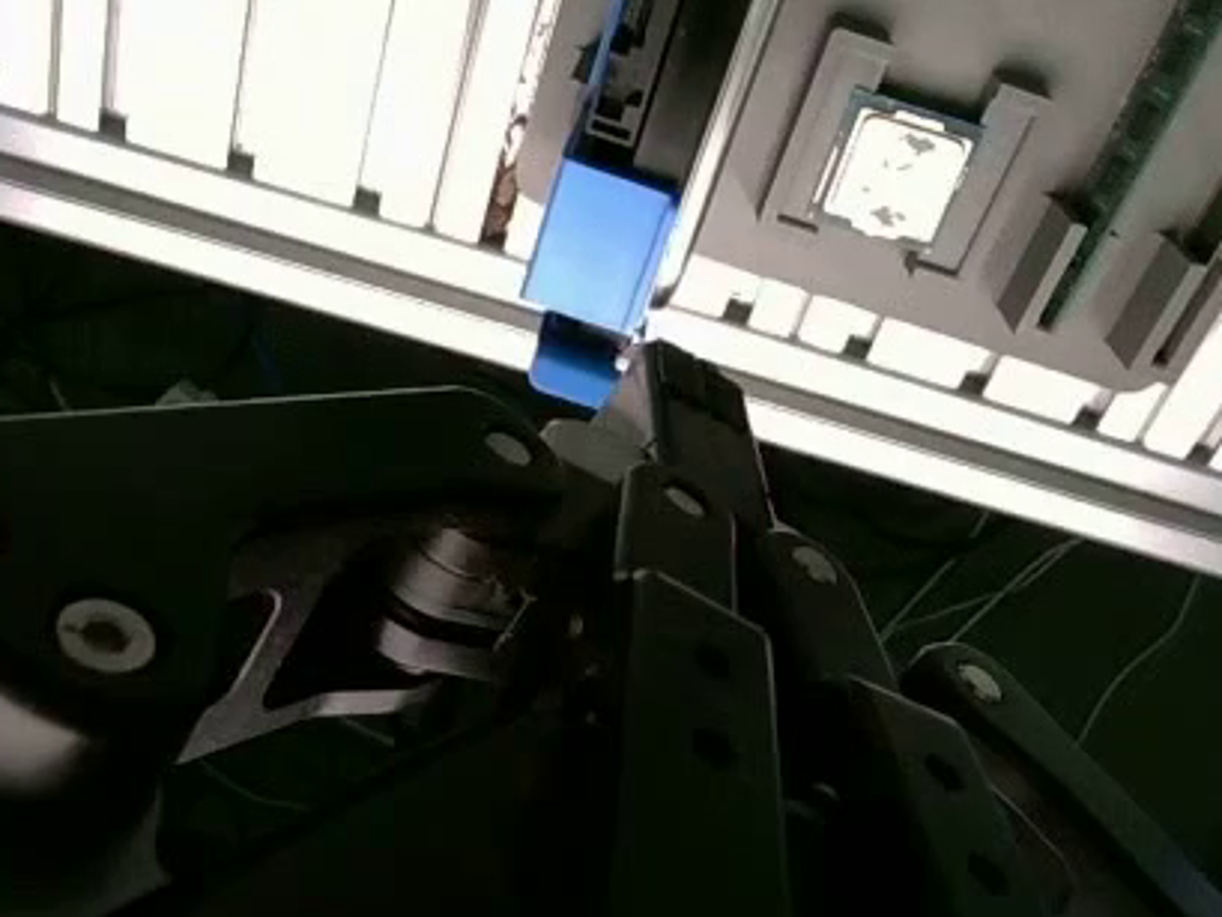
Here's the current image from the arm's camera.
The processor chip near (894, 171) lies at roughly 32.6 centimetres from the camera.
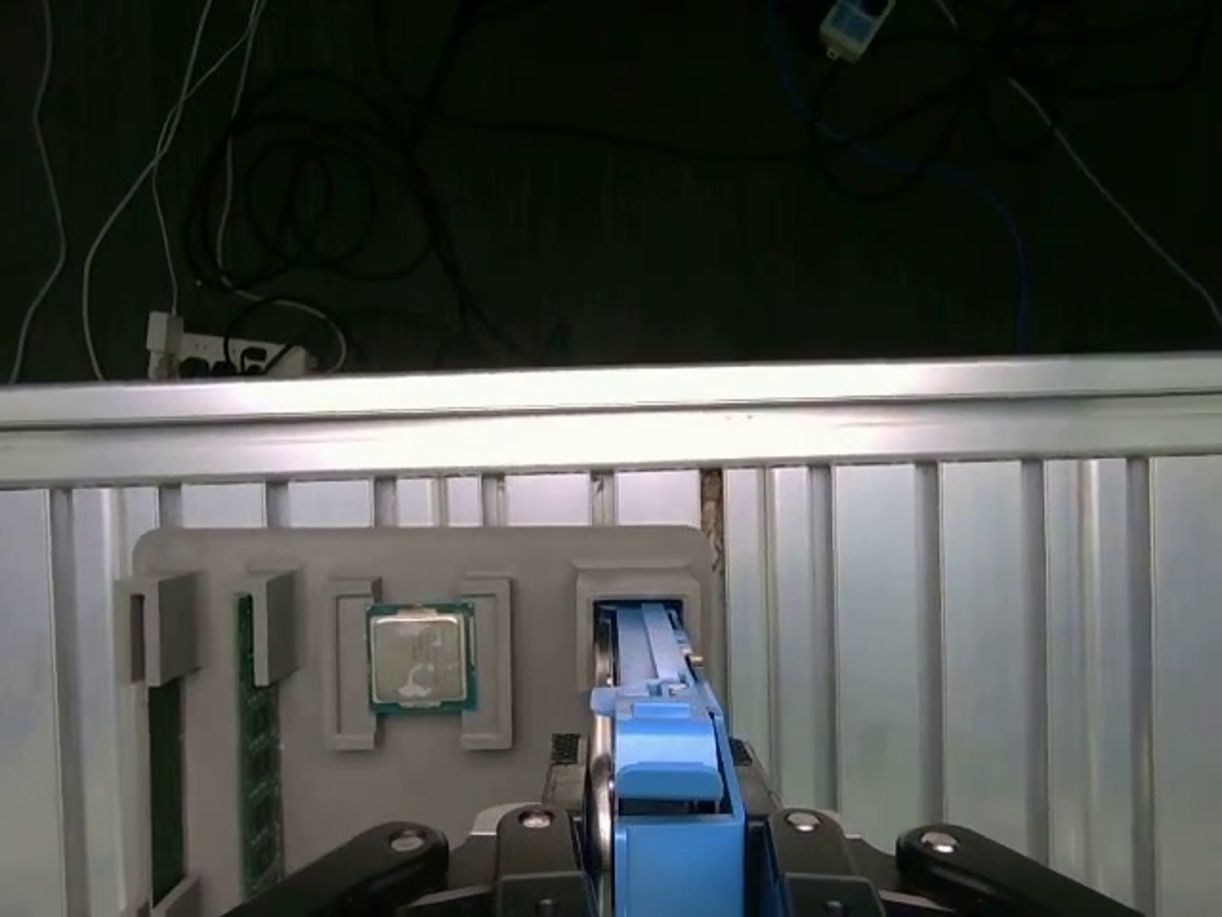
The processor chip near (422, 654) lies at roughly 25.7 centimetres from the camera.
